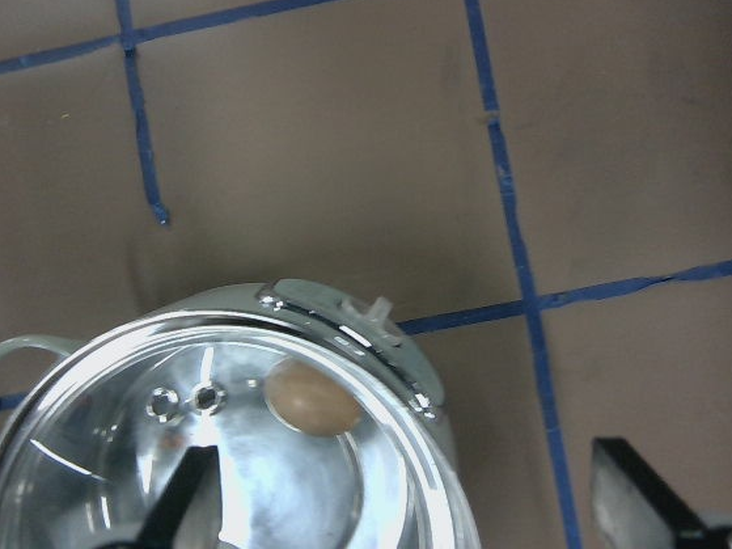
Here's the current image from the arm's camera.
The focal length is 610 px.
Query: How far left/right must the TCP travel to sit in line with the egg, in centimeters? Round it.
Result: 4 centimetres to the left
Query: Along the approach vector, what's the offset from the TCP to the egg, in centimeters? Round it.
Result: 17 centimetres
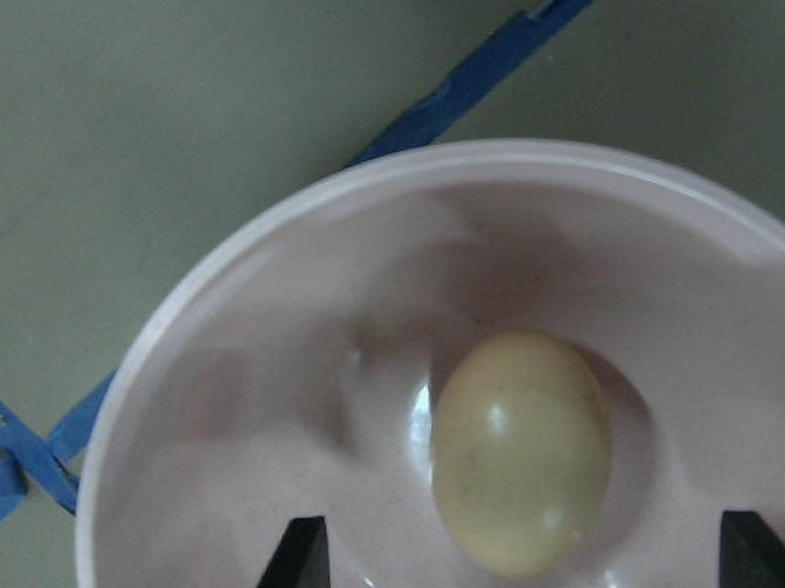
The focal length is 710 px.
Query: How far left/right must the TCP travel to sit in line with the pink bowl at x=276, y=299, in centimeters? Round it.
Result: 5 centimetres to the left
